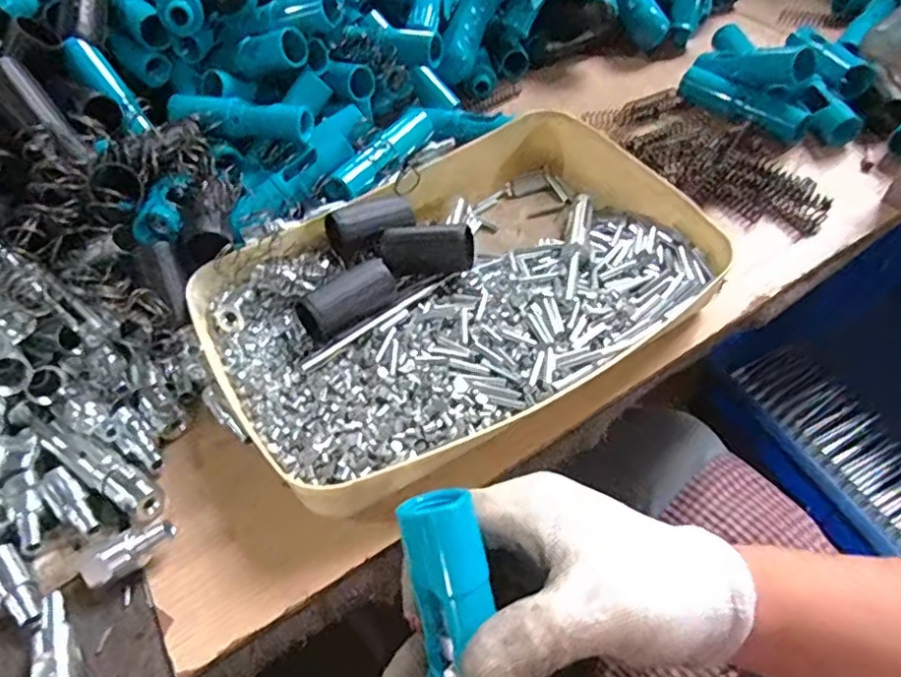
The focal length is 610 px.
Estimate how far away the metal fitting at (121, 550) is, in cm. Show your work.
Endpoints: (80, 575), (176, 527)
Physical size ≈ 6.1 cm
Size in the image = √((176 - 80)² + (575 - 527)²) = 107 px
Depth = focal length · physical size / size in the image = 610 · 6.1 / 107 = 34.8 cm
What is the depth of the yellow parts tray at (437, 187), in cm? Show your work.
Endpoints: (239, 423), (677, 187)
Physical size ≈ 35.3 cm
Size in the image = √((677 - 239)² + (423 - 187)²) = 498 px
Depth = focal length · physical size / size in the image = 610 · 35.3 / 498 = 43.2 cm
